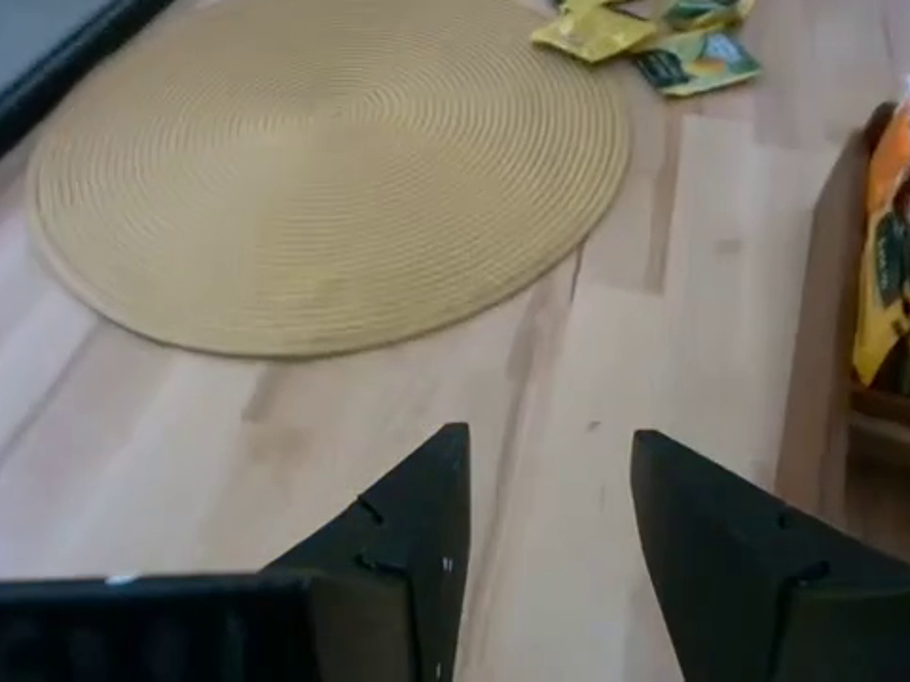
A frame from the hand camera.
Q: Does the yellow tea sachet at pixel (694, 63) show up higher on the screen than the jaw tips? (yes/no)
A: Yes.
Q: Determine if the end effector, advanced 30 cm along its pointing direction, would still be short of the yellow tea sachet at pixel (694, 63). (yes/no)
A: yes
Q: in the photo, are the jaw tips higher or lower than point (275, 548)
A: In the photo, the jaw tips appear higher than point (275, 548).
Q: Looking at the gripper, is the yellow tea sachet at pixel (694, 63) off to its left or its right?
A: Right, no doubt.
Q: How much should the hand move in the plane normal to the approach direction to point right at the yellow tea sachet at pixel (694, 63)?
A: Move the gripper 11.8 cm right and 9.5 cm up.
